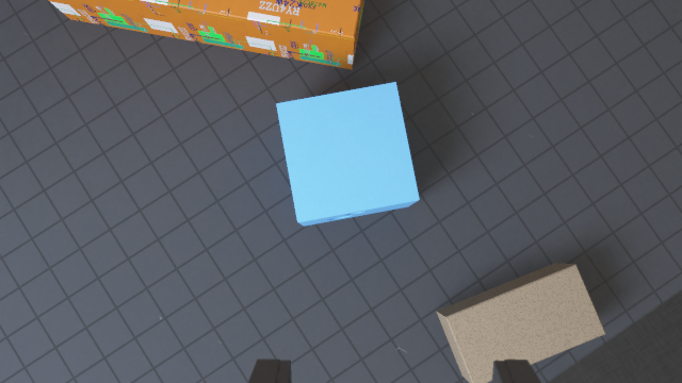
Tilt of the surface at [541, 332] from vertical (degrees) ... 90
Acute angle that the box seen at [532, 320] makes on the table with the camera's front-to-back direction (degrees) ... 66
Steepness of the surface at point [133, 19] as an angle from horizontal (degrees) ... 90
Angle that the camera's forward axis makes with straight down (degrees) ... 6
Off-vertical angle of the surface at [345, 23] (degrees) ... 90
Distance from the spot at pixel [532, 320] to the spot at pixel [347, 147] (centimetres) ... 16.6
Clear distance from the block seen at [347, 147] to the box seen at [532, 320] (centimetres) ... 7.7
